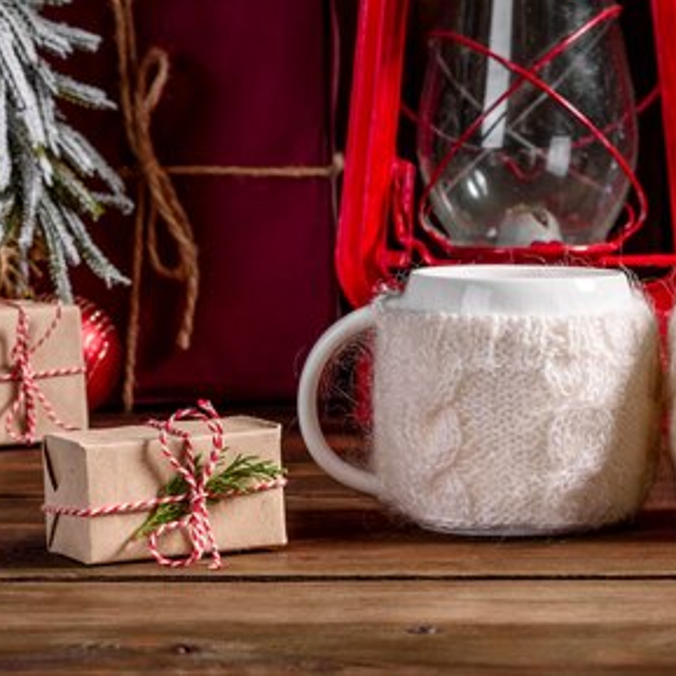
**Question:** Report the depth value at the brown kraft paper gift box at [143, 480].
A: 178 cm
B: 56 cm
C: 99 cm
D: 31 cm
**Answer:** C

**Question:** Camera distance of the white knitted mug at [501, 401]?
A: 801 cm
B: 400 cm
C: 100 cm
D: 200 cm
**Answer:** C

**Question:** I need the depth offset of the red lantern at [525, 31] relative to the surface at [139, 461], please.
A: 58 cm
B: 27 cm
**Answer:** B

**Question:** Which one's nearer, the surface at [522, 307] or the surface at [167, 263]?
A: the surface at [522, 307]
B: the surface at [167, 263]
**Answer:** A

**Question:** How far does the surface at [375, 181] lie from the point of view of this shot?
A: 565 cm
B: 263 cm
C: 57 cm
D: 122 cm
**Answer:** D

